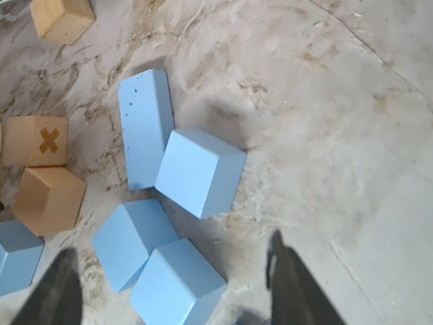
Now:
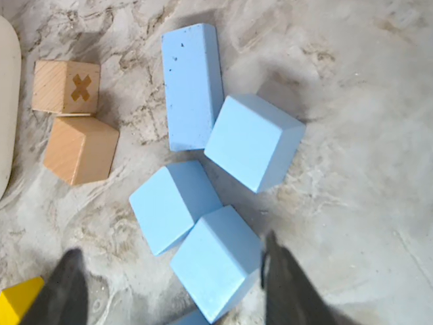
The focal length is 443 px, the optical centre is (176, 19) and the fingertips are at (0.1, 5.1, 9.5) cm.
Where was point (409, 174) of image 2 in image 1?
[335, 188]
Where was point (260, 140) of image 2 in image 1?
[199, 166]
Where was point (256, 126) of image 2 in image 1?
[195, 155]
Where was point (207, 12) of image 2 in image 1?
[158, 59]
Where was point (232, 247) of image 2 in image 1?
[184, 274]
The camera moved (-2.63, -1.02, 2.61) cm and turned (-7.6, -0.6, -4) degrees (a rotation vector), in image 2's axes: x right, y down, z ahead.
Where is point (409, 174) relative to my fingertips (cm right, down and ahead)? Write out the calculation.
Same point in image 1: (335, 188)
Lens distortion: small
With the camera's turn undone = (335, 188) rotated by (7.6, 0.6, 4) degrees = (324, 134)
Shift in x = 324 − 409 = -85 px
Pixels from centre = 324 − 176 = 148 px
Depth = (focal length × move right − pixels from centre × move ahead) ÷ shift = (443 × (-2.63) − 148 × 2.61) ÷ (-85) = (-1165.09 − 386.28) ÷ (-85) = -1551.37 ÷ (-85) = 18.3 cm
Right of the camera ≈ 9.6 cm
Down from the camera ≈ 6.0 cm
Offset = (right, down, depth) − fingertips = (9.6, 6.0, 18.3) − (0.1, 5.1, 9.5) = (9.5, 0.9, 8.8) cm
Would closing now pinch that exact spot? no
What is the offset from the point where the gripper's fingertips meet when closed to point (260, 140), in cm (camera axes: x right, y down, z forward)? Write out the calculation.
Same point in image 1: (199, 166)
Lens distortion: small
With the camera's turn undone = (199, 166) rotated by (7.6, 0.6, 4) degrees = (195, 105)
Shift in x = 195 − 260 = -65 px
Pixels from centre = 195 − 176 = 19 px
Depth = (focal length × move right − pixels from centre × move ahead) ÷ shift = (443 × (-2.63) − 19 × 2.61) ÷ (-65) = (-1165.09 − 49.59) ÷ (-65) = -1214.68 ÷ (-65) = 18.7 cm
Right of the camera ≈ 3.6 cm
Down from the camera ≈ 4.8 cm
Offset = (right, down, depth) − fingertips = (3.6, 4.8, 18.7) − (0.1, 5.1, 9.5) = (3.5, -0.3, 9.2) cm
Would closing now pinch that exact spot? no
